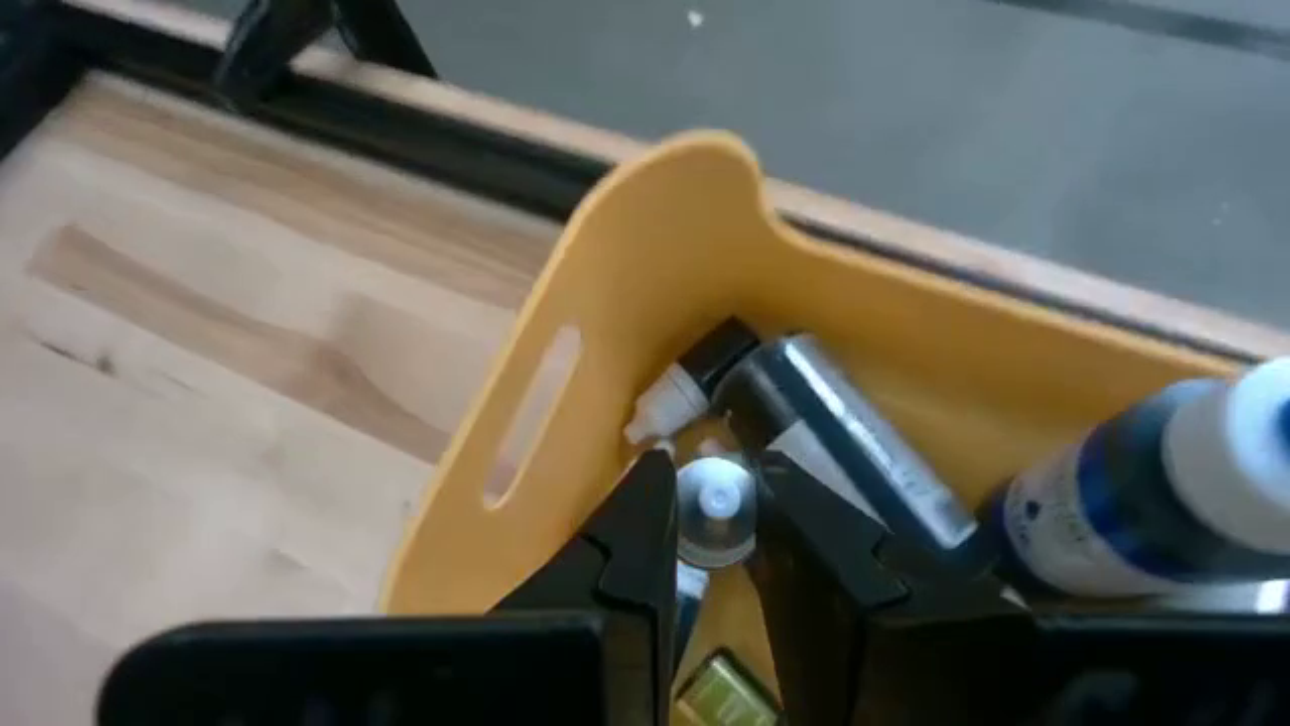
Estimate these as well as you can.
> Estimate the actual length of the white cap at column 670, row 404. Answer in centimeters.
2.6 cm
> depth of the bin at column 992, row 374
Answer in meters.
0.174 m
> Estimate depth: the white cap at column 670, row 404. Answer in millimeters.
189 mm
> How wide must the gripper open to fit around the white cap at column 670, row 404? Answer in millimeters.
15 mm
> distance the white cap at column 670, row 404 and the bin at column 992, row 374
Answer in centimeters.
8.8 cm
